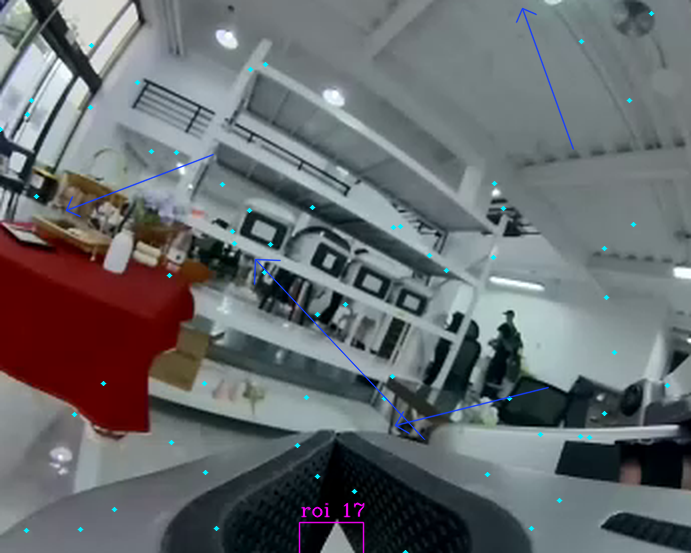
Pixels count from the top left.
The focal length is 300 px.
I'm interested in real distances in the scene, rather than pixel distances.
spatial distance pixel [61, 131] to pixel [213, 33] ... 11.1 feet
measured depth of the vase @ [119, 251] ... 2.4 feet
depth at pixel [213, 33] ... 15.6 feet
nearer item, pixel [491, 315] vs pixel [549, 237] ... pixel [549, 237]
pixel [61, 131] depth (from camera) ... 12.0 feet
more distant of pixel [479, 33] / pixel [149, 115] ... pixel [149, 115]
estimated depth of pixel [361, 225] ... 6.4 feet
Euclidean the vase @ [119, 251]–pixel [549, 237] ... 12.7 feet
